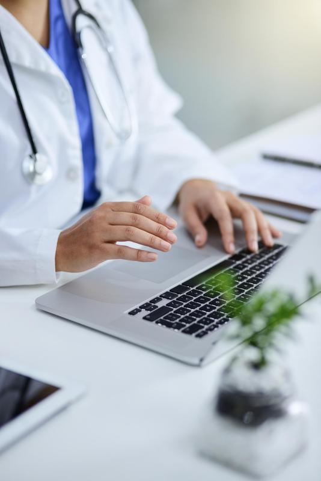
[INFO] estimated width of the stethoscope chest piece: 42 mm
[INFO] the laptop trackpad measured length: 130 mm
